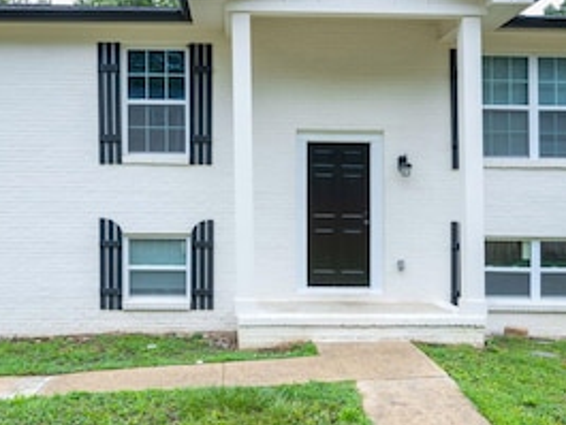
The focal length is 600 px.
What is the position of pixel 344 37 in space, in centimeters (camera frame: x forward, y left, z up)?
(767, -79, 227)

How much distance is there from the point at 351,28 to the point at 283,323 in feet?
12.6

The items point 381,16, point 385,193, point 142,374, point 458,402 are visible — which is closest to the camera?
point 458,402

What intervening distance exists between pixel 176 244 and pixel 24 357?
221cm

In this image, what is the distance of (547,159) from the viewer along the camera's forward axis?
7905 mm

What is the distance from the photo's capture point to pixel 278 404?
440 centimetres

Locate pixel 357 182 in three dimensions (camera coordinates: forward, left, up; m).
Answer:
(7.86, -0.96, 0.40)

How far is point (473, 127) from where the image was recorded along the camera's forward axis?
267 inches

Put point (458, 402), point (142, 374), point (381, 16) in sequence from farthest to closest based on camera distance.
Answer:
point (381, 16)
point (142, 374)
point (458, 402)

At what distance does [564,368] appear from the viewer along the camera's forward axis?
20.0 feet

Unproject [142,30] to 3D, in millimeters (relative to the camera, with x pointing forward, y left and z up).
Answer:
(7276, 1761, 2267)

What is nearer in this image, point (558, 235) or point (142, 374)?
point (142, 374)

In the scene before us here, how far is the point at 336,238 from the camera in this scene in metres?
7.88

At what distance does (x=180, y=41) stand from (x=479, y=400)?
5.30 metres

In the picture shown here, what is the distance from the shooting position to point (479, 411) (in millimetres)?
4407

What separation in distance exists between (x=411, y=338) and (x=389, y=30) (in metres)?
3.85

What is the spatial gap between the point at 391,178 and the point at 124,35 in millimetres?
3842

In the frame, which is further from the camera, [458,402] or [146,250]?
[146,250]

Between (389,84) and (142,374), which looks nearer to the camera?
(142,374)

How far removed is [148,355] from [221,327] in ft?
4.54

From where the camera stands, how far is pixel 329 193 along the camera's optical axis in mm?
7837

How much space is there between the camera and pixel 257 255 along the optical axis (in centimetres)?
771

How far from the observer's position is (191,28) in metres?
7.34
